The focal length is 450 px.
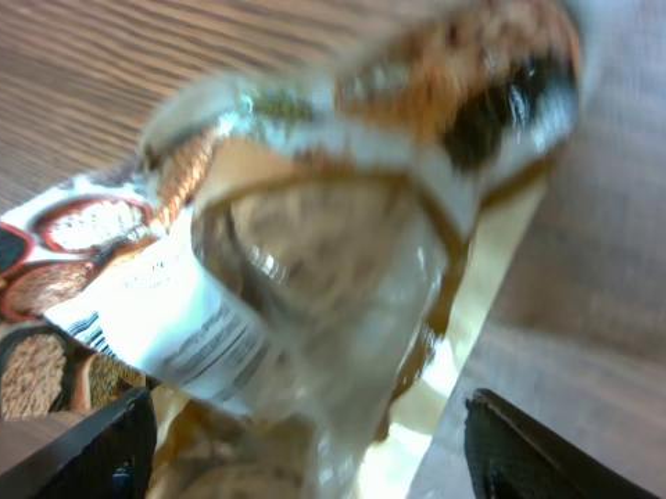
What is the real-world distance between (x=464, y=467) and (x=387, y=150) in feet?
0.307

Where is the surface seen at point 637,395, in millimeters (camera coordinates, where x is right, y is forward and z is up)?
(74, 113, -36)

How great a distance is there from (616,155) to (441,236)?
42 millimetres

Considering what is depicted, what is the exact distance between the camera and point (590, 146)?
0.105m

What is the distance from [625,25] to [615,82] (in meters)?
0.011

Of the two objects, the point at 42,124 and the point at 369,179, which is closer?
the point at 369,179

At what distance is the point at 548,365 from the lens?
118mm

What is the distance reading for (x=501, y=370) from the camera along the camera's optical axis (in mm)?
123

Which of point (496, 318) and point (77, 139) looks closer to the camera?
point (496, 318)

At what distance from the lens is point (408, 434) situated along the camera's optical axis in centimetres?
13.4

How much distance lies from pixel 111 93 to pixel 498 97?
12.2cm

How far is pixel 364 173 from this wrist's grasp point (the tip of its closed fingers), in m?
0.058

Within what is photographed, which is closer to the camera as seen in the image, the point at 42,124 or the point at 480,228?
the point at 480,228

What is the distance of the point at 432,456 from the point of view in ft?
0.443

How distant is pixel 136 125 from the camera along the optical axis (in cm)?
14.6

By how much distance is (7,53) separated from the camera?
6.32 inches

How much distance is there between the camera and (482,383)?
125mm

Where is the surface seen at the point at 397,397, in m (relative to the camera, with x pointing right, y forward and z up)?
(0.018, 0.131, -0.042)

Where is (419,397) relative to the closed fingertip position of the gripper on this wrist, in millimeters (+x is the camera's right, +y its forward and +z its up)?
(30, 35, -8)

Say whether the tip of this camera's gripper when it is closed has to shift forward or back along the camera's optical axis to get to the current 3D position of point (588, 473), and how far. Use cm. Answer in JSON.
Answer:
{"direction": "back", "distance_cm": 3.2}

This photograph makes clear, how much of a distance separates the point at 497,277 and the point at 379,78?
5.9cm

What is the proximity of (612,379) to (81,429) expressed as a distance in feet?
0.387

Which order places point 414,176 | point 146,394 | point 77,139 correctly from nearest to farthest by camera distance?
point 146,394 → point 414,176 → point 77,139

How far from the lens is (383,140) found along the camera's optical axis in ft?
0.366

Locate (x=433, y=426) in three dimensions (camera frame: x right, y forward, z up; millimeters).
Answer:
(29, 132, -51)

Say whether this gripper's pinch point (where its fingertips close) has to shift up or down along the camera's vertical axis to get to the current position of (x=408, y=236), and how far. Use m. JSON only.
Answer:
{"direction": "up", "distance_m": 0.038}

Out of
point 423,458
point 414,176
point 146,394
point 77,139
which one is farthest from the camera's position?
point 77,139
